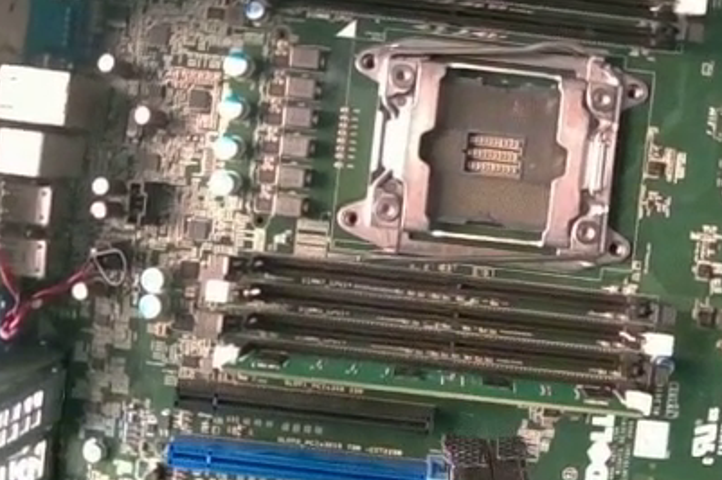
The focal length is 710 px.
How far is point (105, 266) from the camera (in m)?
0.237
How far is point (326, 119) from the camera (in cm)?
25.3
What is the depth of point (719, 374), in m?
0.255
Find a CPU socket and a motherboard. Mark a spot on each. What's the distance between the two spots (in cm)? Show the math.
CPU socket: pixel (494, 139), depth ≈ 25.2 cm
Motherboard: pixel (449, 166), depth ≈ 25.1 cm
Gap across the image ≈ 1.9 cm
Depth gap = 25.2 - 25.1 = 0.1 cm
Straight-line distance = sqrt(gap across the image^2 + depth gap^2) = sqrt(1.9^2 + 0.1^2) = 1.9 cm
